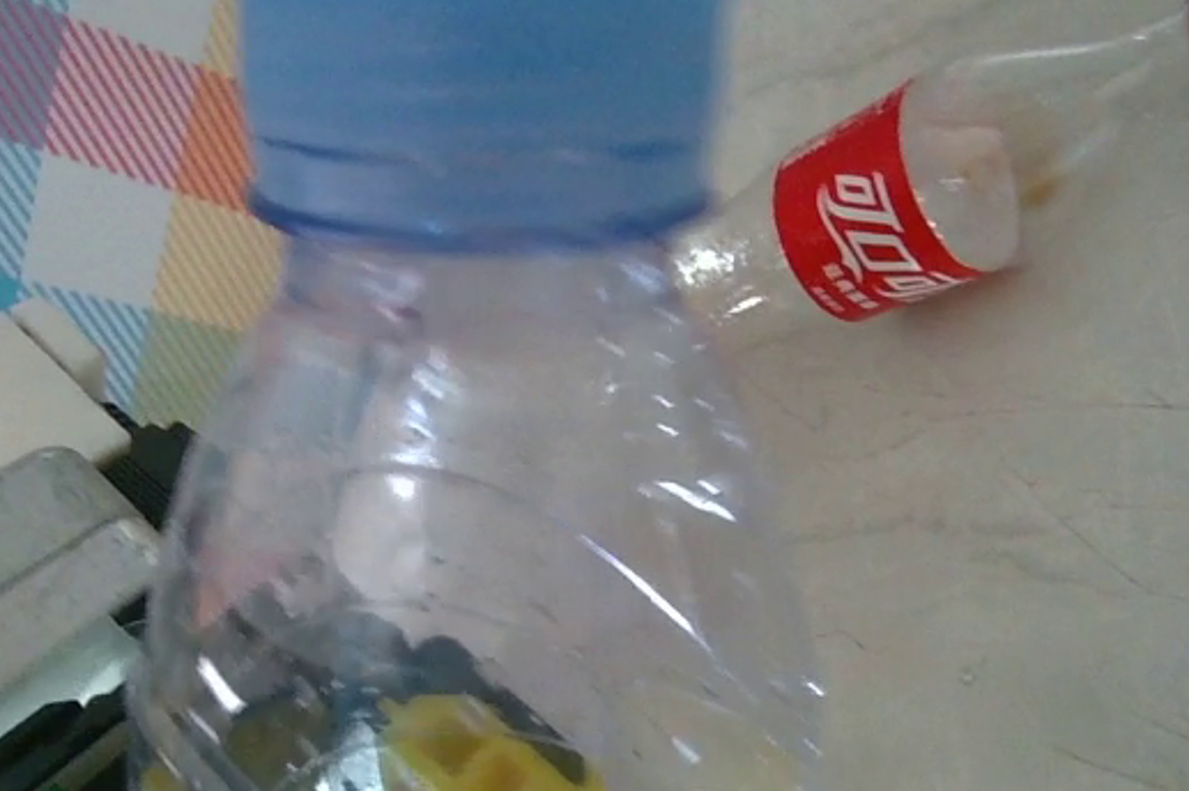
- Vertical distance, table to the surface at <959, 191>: 4.6 centimetres
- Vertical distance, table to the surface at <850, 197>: 6.1 centimetres
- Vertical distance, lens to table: 27.8 centimetres
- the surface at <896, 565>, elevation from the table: 0.0 centimetres
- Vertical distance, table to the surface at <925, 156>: 5.7 centimetres
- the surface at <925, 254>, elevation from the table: 4.6 centimetres
